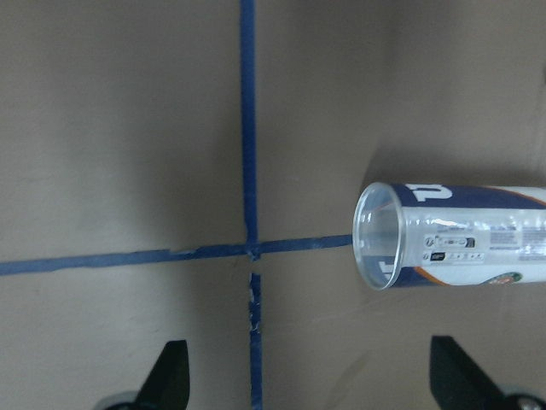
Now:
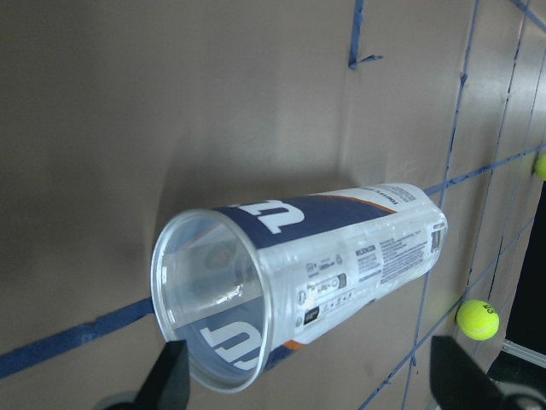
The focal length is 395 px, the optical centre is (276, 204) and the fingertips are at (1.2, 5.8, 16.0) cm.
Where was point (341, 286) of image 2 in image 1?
[468, 246]
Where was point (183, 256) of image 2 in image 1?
[376, 214]
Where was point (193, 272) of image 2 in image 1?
[382, 226]
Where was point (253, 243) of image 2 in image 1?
[401, 203]
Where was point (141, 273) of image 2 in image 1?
[348, 218]
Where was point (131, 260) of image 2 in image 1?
[344, 209]
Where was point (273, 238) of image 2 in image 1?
[416, 203]
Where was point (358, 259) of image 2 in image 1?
[492, 232]
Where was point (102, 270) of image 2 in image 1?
[326, 211]
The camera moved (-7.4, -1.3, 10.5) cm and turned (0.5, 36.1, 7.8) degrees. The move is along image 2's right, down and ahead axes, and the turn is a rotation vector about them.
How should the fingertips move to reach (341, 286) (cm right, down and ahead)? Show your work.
Match in image 1: (468, 246)
Lens distortion: small
With the camera's turn undone = (468, 246) rotated by (-0.5, -36.1, -7.8) degrees = (210, 238)
Parallax in x = 210 - 341 = -131 px
Pixels from centre = 210 - 276 = -66 px
Depth = (focal length * move right - pixels from centre * move ahead) / parallax = (395 * (-7.4) - (-66) * 10.5) / (-131) = (-2923 - (-693)) / (-131) = -2230 / (-131) = 17.0 cm
Right of the camera = (x - centre x) * depth / focal length = (341 - 276) * 17.0 / 395 = 2.8 cm
Down from the camera = (y - centre y) * depth / focal length = (286 - 204) * 17.0 / 395 = 3.5 cm
Offset = (right, down, depth) - fingertips = (2.8, 3.5, 17.0) - (1.2, 5.8, 16.0) = (1.6, -2.3, 1.0) cm
Between the fingers? no
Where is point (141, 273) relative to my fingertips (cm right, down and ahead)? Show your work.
Match in image 1: (348, 218)
Lens distortion: small
With the camera's turn undone = (348, 218) rotated by (-0.5, -36.1, -7.8) degrees = (88, 231)
Parallax in x = 88 - 141 = -53 px
Pixels from centre = 88 - 276 = -188 px
Depth = (focal length * move right - pixels from centre * move ahead) / parallax = (395 * (-7.4) - (-188) * 10.5) / (-53) = (-2923 - (-1974)) / (-53) = -949 / (-53) = 17.9 cm
Right of the camera = (x - centre x) * depth / focal length = (141 - 276) * 17.9 / 395 = -6.1 cm
Down from the camera = (y - centre y) * depth / focal length = (273 - 204) * 17.9 / 395 = 3.1 cm
Offset = (right, down, depth) - fingertips = (-6.1, 3.1, 17.9) - (1.2, 5.8, 16.0) = (-7.3, -2.7, 1.9) cm
Between the fingers? no
